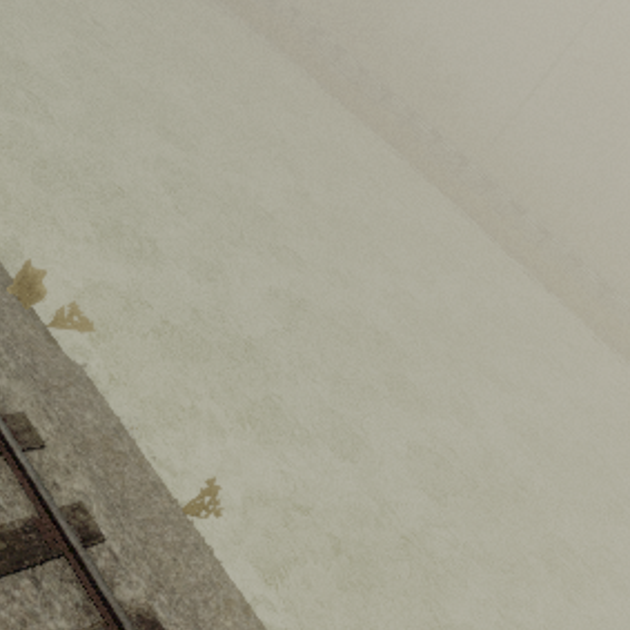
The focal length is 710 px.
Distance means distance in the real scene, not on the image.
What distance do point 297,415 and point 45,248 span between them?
5876 millimetres

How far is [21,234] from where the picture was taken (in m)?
13.9

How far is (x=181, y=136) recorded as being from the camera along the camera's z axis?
23.0 m

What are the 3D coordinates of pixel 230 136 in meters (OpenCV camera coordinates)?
(-2.92, -5.84, 25.48)

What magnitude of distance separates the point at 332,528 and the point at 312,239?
11892mm

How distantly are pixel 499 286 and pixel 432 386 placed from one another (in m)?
12.1

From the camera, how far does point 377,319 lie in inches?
800

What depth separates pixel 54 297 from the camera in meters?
12.9

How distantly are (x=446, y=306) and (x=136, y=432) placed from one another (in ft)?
49.3

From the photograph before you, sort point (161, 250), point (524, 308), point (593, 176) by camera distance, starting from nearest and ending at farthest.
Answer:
point (161, 250)
point (524, 308)
point (593, 176)

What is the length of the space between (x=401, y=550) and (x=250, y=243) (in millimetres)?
9899

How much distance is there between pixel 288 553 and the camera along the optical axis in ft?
36.0

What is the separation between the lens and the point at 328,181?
2772 cm

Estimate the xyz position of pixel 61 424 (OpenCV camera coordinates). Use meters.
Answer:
(-3.23, 1.42, 8.85)

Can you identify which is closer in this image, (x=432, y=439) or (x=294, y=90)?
(x=432, y=439)

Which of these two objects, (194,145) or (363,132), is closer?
(194,145)

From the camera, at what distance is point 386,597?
449 inches

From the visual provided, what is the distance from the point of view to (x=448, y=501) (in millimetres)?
14881

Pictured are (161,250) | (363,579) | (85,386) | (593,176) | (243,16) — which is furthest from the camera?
(593,176)

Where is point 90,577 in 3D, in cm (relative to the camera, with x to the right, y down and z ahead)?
(-232, 271, 693)

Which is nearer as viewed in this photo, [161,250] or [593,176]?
[161,250]

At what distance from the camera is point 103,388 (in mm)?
11600
